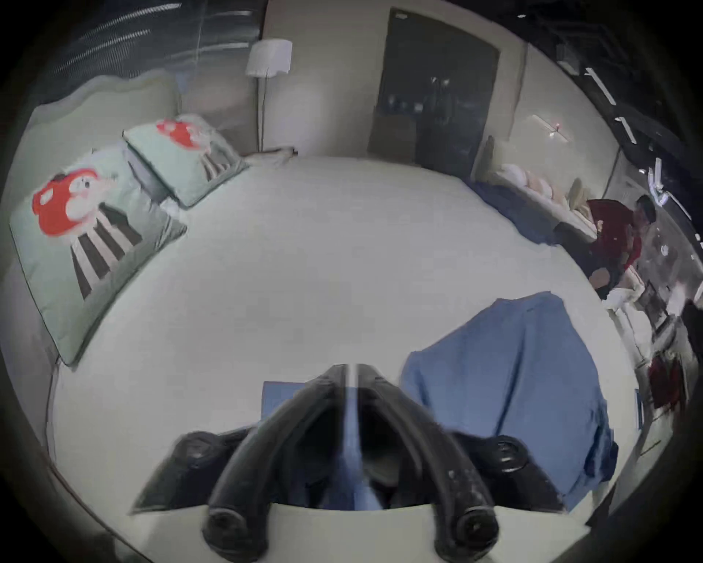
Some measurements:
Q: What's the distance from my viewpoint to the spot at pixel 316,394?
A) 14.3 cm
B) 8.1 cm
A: B
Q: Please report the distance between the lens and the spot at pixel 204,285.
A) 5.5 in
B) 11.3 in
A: B
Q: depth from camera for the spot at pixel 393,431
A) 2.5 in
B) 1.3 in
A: A
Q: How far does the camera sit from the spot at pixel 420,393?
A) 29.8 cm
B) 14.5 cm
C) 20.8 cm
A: C
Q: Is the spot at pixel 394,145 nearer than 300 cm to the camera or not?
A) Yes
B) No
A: A
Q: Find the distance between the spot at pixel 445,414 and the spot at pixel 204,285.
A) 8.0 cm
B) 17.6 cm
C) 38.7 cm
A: C
